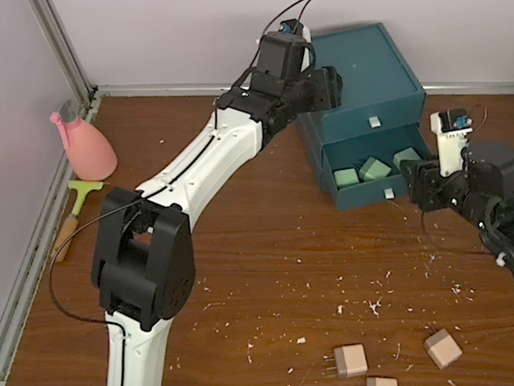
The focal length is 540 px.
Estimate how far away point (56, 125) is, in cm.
94.8
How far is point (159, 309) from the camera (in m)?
0.55
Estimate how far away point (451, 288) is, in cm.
92.9
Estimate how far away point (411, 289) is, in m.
0.93
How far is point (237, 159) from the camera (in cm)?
65.5
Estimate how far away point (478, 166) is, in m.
0.64
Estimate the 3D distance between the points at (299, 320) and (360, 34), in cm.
52.9
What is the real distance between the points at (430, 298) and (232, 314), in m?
0.34
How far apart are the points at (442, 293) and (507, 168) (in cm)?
38.2
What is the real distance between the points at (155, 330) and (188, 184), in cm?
16.1
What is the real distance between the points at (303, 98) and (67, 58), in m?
0.64
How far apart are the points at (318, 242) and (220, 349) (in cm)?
24.8
